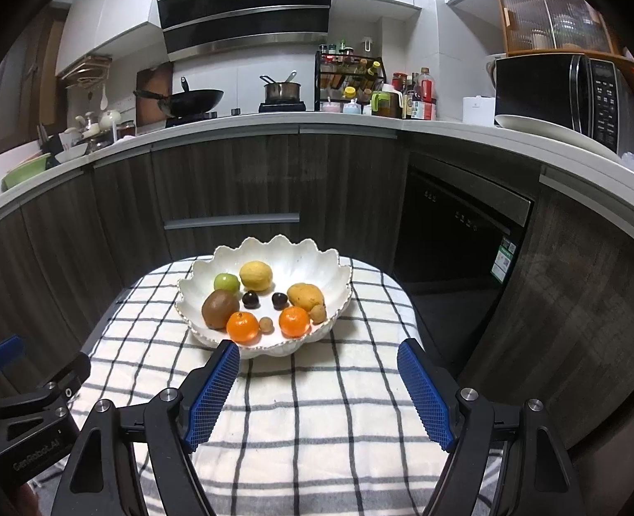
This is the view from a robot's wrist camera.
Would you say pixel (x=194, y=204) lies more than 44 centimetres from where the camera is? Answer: yes
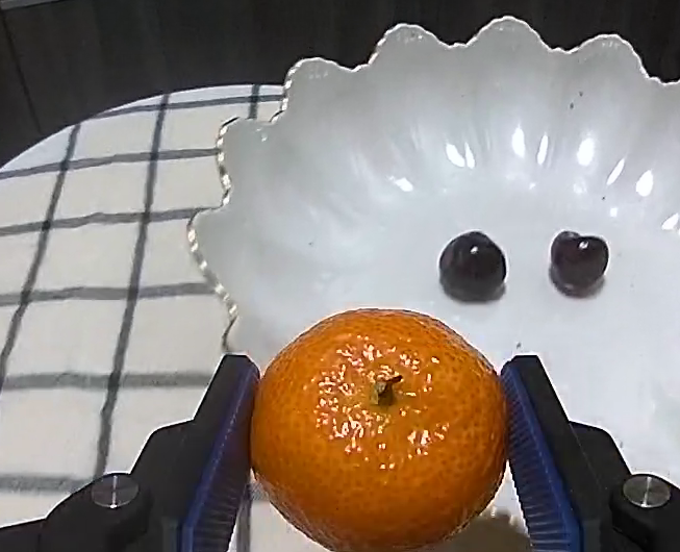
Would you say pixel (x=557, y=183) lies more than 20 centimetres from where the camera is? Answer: yes
